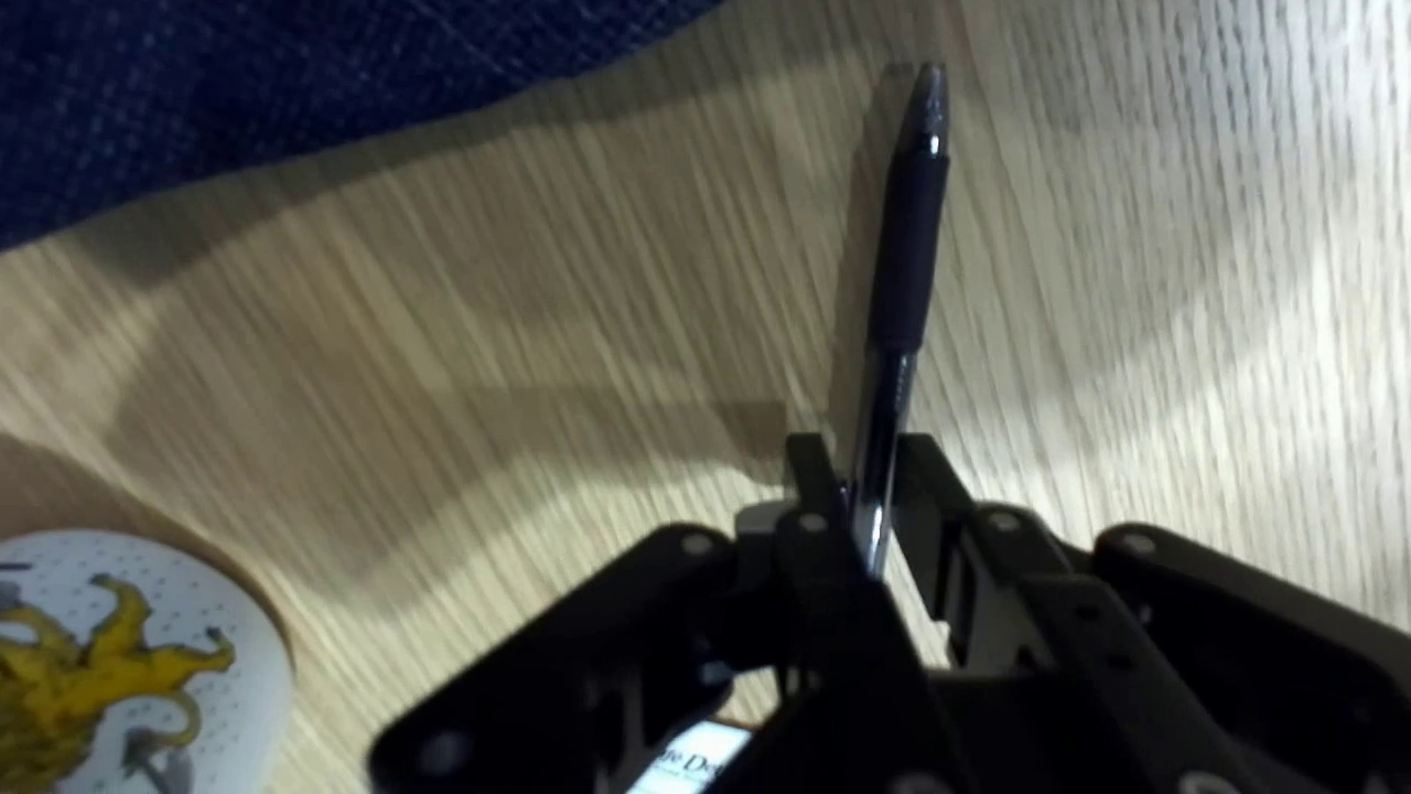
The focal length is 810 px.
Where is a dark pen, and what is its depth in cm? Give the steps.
Pixel: (904, 277)
Edges: (869, 315), (924, 323)
Size in pixels = √((924 - 869)² + (323 - 315)²) = 56 px
Real size ≈ 1.1 cm
Distance from the camera = focal length × real size / size in pixels = 810 × 1.1 / 56 = 15.9 cm
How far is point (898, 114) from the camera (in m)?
0.153
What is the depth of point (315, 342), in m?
0.164
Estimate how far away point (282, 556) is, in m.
0.182
